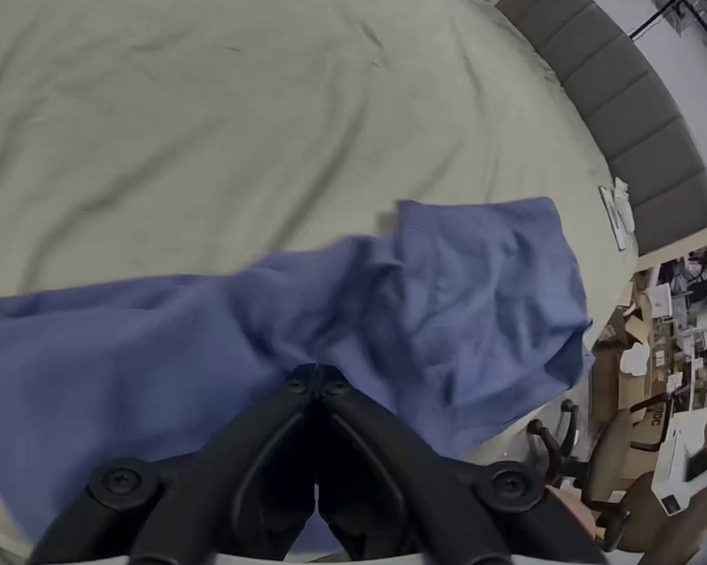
**Question:** How far is the blue cloth seen at x=462, y=300 from me, looking through this camera?
**Answer:** 0.168 meters

**Question:** Is point x=503, y=73 more in the foreground than point x=374, y=207?
**Answer:** no

**Question:** Point x=212, y=28 is how far from the camera?
**Answer:** 0.158 meters

**Question:** Find the depth of point x=259, y=186.
**Answer:** 0.150 meters

**Question:** Point x=383, y=104 closer than point x=80, y=195?
**Answer:** no

**Question:** Work out how far point x=187, y=410 is from the camera's viewpoint.
**Answer:** 0.106 meters

**Question:** dist point x=212, y=28 to the blue cloth seen at x=462, y=300?
**Answer:** 0.302 meters

